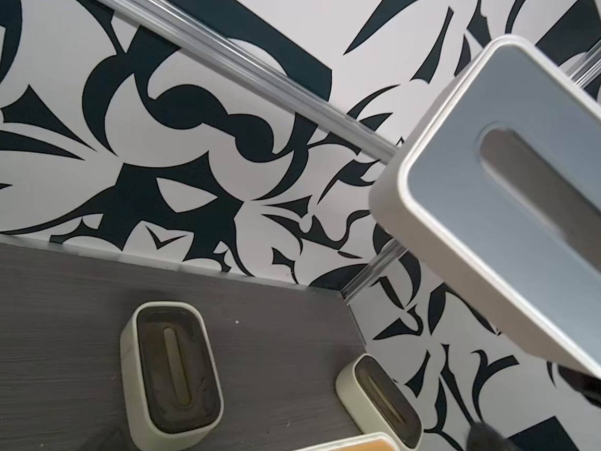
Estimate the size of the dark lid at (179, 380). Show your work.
True size ≈ 18.5 cm
Edge pixels: (163, 305), (190, 430)
Size in the image = √((190 − 163)² + (430 − 305)²) = 128 px
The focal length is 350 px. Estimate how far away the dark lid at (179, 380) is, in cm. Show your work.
Depth = focal length × true size ÷ size in the image = 350 × 18.5 ÷ 128 = 50.6 cm
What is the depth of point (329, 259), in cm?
97.5
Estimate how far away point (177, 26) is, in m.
0.429
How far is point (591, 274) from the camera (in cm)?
21.0
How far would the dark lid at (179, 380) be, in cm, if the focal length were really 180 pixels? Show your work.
Depth = focal length × true size ÷ size in the image = 180 × 18.5 ÷ 128 = 26.0 cm
